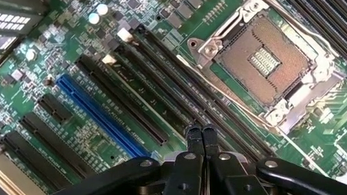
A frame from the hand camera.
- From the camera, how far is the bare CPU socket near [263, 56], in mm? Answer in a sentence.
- The camera's distance to the bare CPU socket near [263, 56] comes out to 205 millimetres.
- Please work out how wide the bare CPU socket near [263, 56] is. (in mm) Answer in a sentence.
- For the bare CPU socket near [263, 56], the width is 58 millimetres.
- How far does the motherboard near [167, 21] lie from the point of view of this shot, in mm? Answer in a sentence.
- In this image, the depth of the motherboard near [167, 21] is roughly 205 millimetres.
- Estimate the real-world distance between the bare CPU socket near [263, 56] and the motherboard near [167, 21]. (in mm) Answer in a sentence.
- Between the bare CPU socket near [263, 56] and the motherboard near [167, 21], the distance is 77 millimetres.
